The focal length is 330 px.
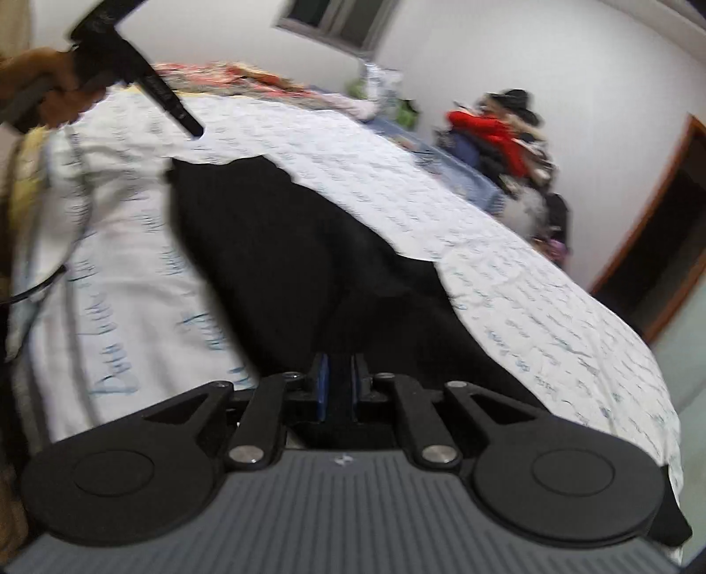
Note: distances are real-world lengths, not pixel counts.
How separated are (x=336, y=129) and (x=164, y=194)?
2.241 feet

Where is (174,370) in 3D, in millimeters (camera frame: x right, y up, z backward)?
(-100, -51, -169)

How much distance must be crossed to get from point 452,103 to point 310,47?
4.603ft

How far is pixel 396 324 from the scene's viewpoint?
0.853ft

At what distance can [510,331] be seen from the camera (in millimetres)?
374

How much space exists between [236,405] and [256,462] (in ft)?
0.09

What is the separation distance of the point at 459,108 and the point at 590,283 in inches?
73.85

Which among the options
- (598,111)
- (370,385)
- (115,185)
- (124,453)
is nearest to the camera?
(124,453)

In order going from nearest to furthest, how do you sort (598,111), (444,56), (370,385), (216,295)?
(370,385), (216,295), (598,111), (444,56)

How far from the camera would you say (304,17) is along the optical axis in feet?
6.51

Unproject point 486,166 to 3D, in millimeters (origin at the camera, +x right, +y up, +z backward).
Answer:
(961, 800, -2003)

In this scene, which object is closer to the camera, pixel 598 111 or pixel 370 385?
pixel 370 385

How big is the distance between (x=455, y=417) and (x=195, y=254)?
0.779 ft

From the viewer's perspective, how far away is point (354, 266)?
0.961ft

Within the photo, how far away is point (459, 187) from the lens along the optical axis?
1205 mm

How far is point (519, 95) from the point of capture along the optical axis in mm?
1991

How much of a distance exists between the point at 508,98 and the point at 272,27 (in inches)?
73.99

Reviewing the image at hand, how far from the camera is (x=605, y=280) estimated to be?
7.124ft

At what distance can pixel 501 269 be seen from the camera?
52.7cm

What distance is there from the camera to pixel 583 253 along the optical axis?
2246 millimetres

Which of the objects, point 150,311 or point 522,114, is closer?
point 150,311

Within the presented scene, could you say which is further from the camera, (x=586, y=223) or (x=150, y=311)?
(x=586, y=223)

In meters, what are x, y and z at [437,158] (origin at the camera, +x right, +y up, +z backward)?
(0.412, 0.565, -1.373)
